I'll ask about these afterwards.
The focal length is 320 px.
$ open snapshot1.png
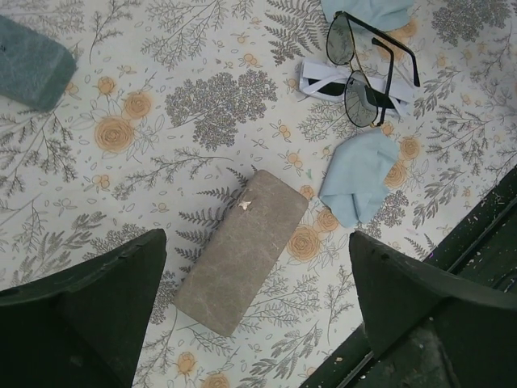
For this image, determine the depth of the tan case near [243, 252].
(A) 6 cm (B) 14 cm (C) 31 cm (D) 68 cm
(C)
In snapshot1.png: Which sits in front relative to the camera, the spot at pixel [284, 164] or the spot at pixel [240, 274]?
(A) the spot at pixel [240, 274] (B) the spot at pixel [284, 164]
(A)
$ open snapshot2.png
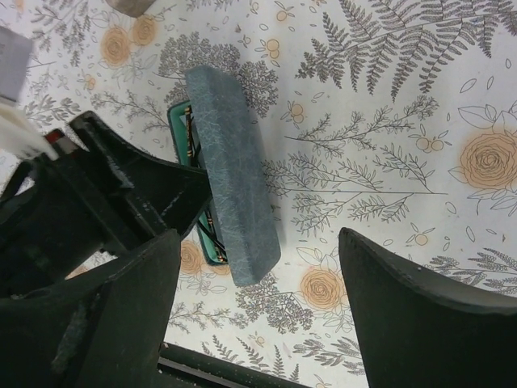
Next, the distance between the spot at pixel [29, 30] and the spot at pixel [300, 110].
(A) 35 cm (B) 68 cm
(A)
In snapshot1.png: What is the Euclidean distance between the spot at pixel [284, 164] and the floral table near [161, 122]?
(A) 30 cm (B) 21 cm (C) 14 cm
(C)
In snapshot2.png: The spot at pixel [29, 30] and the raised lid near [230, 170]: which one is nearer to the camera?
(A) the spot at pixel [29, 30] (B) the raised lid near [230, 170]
(B)
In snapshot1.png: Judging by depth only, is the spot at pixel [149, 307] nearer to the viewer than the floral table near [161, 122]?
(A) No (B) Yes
(B)
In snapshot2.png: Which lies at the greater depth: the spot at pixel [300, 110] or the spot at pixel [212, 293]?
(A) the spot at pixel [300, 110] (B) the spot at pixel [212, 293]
(B)
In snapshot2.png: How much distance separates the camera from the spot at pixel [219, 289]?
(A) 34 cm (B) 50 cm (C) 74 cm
(A)
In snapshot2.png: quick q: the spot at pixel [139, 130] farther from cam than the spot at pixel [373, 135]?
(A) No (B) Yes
(B)
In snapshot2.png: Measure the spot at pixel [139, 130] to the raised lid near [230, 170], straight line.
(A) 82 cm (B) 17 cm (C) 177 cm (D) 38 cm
(B)
